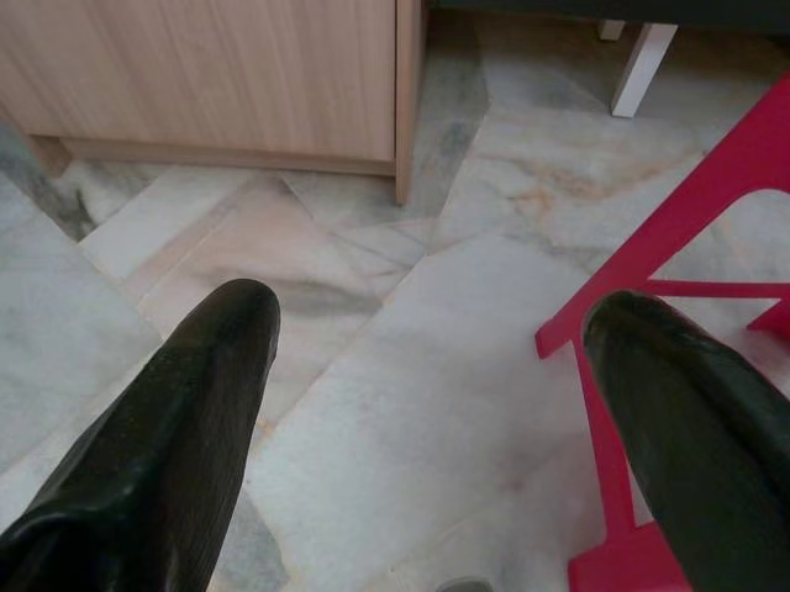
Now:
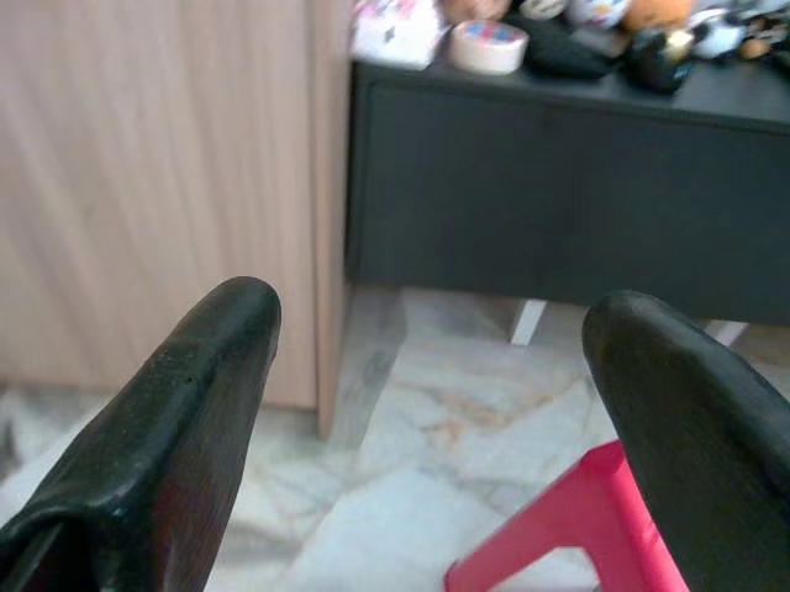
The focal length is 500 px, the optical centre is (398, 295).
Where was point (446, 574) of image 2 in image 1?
[537, 331]
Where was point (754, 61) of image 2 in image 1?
out of view
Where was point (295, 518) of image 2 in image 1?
[374, 277]
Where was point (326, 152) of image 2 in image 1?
out of view
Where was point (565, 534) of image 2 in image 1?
[735, 189]
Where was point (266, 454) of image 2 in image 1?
[339, 219]
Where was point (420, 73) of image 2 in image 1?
out of view
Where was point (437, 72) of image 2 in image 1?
out of view
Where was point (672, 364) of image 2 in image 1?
on the gripper
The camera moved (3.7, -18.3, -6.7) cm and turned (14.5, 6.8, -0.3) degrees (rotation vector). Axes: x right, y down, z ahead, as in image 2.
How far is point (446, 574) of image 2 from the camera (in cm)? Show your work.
Same point in image 1: (537, 331)
Lens distortion: small
With the camera's turn undone = (537, 331) rotated by (-14.5, -6.8, 0.3) degrees = (479, 461)
Shift in y = 461 − 574 = -113 px
Pixels from centre = 461 − 295 = 166 px
Depth = (focal length × move down − pixels from centre × move ahead) / shift = (500 × (-18.3) − 166 × (-6.7)) / (-113) = (-9150 − (-1112.2)) / (-113) = -8037.8 / (-113) = 71.1 cm
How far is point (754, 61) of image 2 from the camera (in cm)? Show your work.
Same point in image 1: out of view, so can't triangulate
Depth ≈ 80.6 cm
